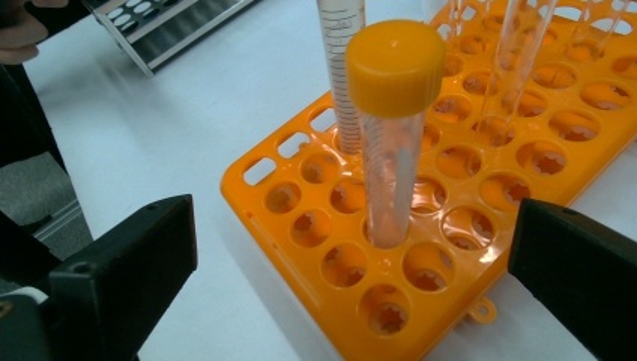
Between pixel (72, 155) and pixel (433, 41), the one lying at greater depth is pixel (72, 155).
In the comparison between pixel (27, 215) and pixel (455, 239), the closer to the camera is pixel (455, 239).
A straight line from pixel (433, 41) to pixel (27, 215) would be 1643 mm long.
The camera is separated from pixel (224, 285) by 191 mm.
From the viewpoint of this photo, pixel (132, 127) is 296 mm away.
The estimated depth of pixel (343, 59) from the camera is 122 mm.
